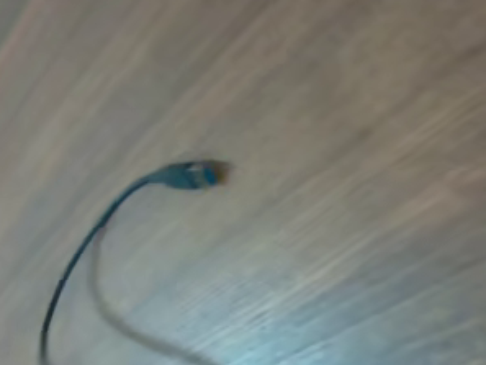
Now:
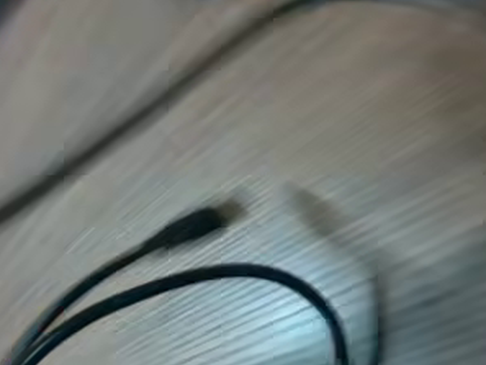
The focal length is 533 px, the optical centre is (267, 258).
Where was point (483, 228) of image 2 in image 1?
[379, 165]
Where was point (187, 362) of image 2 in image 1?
[211, 282]
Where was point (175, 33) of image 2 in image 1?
[191, 82]
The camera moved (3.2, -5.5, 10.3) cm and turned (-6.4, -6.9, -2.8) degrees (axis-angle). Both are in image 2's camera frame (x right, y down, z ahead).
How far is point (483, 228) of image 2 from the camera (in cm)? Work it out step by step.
Same point in image 1: (379, 165)
Lens distortion: small
With the camera's turn undone = (379, 165) rotated by (6.4, 6.9, 2.8) degrees = (458, 105)
Shift in y = 105 - 228 = -123 px
Pixels from centre = 105 - 258 = -153 px
Depth = (focal length × move down - pixels from centre × move ahead) / shift = (533 × (-5.5) - (-153) × 10.3) / (-123) = (-2931.5 - (-1575.9)) / (-123) = -1355.6 / (-123) = 11.0 cm
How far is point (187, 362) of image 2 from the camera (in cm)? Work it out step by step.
Same point in image 1: (211, 282)
Lens distortion: small
With the camera's turn undone = (211, 282) rotated by (6.4, 6.9, 2.8) degrees = (276, 221)
Shift in y = 221 - 362 = -141 px
Pixels from centre = 221 - 258 = -37 px
Depth = (focal length × move down - pixels from centre × move ahead) / shift = (533 × (-5.5) - (-37) × 10.3) / (-141) = (-2931.5 - (-381.1)) / (-141) = -2550.4 / (-141) = 18.1 cm
